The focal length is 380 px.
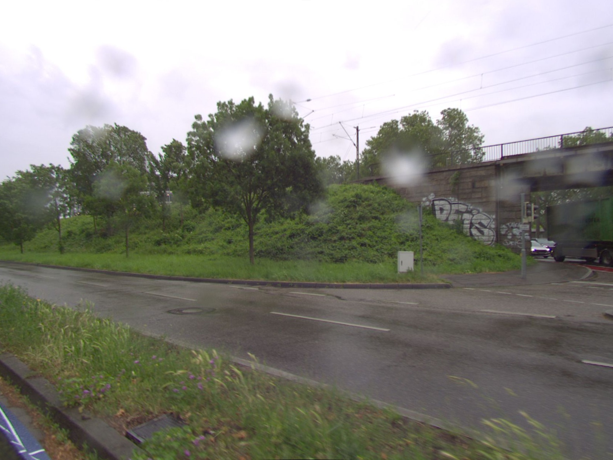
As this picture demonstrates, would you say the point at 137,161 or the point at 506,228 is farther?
the point at 137,161

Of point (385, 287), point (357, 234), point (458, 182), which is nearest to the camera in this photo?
point (385, 287)

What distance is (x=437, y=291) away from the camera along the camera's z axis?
12411mm

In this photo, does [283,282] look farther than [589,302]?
Yes

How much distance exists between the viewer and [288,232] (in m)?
25.7

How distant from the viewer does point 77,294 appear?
11.9m

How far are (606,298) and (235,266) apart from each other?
50.6 ft

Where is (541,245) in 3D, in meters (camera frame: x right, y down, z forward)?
(9.48, 0.60, 15.38)

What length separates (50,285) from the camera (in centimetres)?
1468

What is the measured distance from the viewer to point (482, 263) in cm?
1909

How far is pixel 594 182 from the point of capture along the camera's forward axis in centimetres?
2806

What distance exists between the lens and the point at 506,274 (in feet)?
55.6

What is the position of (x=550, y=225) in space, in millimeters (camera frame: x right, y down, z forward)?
(17678, -290, 27569)

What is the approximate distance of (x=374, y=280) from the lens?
14385mm

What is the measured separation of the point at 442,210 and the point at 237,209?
579 inches

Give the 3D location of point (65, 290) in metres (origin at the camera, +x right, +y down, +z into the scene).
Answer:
(-8.24, 2.01, 13.12)

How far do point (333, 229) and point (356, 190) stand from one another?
5234 mm

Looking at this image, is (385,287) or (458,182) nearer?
(385,287)

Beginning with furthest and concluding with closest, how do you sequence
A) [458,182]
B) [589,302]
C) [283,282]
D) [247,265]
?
[458,182] → [247,265] → [283,282] → [589,302]

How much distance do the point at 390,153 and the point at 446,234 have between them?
29654 mm

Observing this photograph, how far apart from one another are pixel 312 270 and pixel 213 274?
4454mm

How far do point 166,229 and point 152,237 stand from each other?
190 centimetres

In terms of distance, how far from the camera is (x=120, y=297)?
11239 millimetres
